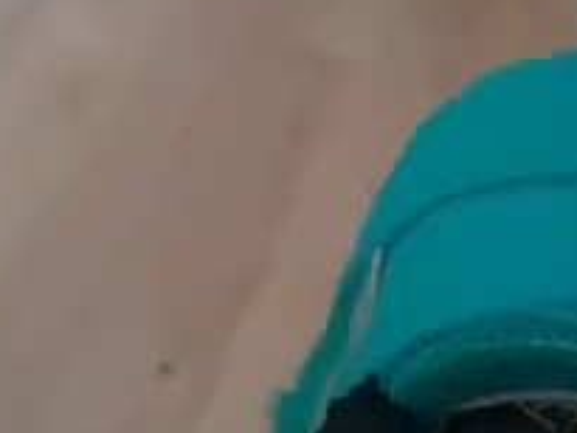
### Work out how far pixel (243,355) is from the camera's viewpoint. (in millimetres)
271 millimetres

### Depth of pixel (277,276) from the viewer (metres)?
0.291 metres

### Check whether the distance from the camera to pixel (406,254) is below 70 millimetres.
no

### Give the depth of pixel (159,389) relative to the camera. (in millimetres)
262 millimetres

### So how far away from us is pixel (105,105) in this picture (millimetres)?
341 millimetres

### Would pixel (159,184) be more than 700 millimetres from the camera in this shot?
no

